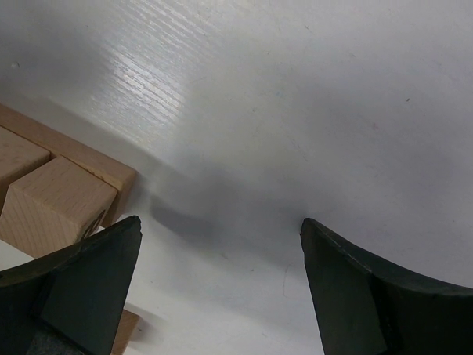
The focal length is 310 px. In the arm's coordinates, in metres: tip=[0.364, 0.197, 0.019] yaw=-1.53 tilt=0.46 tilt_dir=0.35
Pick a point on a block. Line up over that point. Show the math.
Block: at (56, 205)
Spot straight below the gripper: (222, 218)
Gap right in the image ≈ -0.053 m
Gap up in the image ≈ 0.026 m
Image right, in the arm's axes = (cos(yaw), sin(yaw)) = (cos(-1.53), sin(-1.53)) = (0.041, -0.999)
Image up, in the arm's axes = (-sin(yaw), cos(yaw)) = (0.999, 0.041)
Move = gap right × image right + gap up × image up = -0.053 × (0.041, -0.999) + 0.026 × (0.999, 0.041) = (0.024, 0.054) m
Goal = tip + move = (0.364, 0.197) + (0.024, 0.054) = (0.388, 0.251) m
Distance to move = √(0.024² + 0.054²) = 0.059 m
Lined up before the move (within 0.02 m)? 0.059 ≥ 0.02, so no
